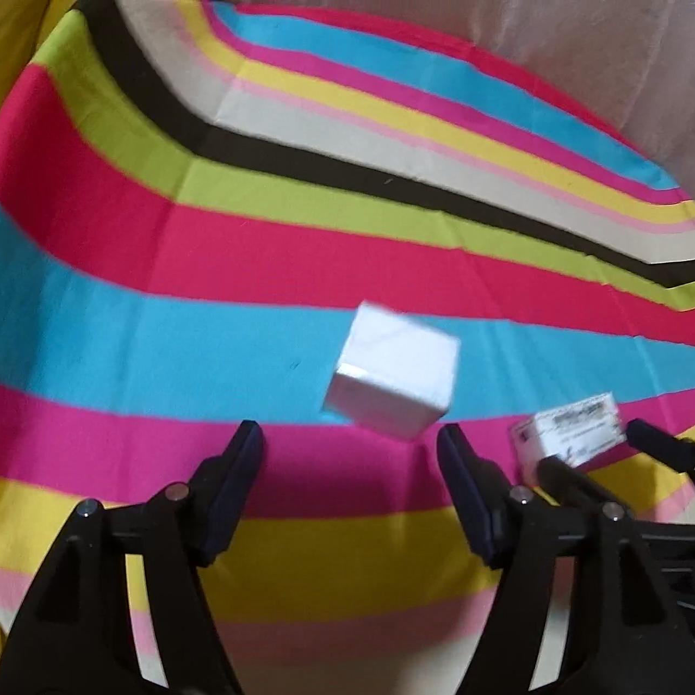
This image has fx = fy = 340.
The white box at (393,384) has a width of 42 mm.
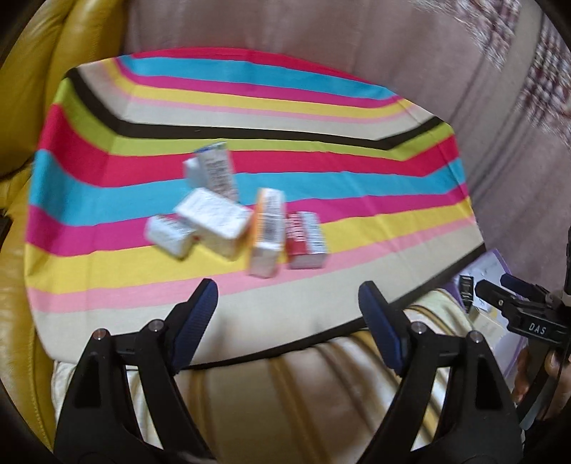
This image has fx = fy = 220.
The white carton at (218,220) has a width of 45 mm.
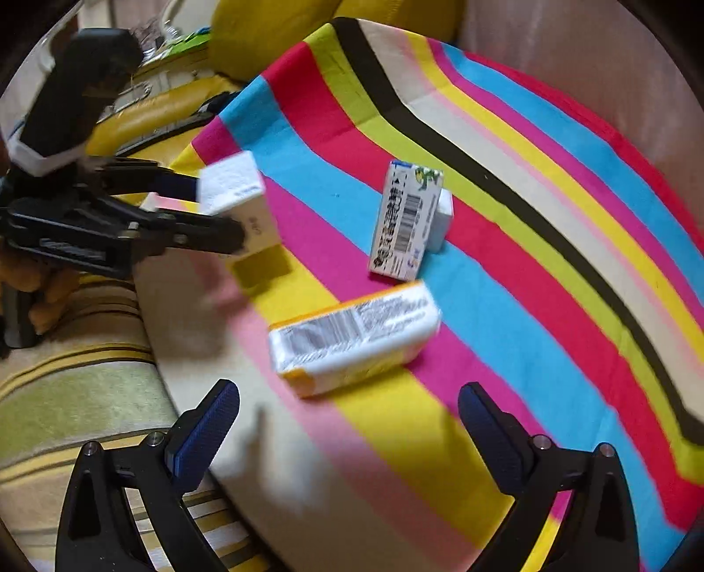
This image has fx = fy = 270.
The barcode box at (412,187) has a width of 31 mm.
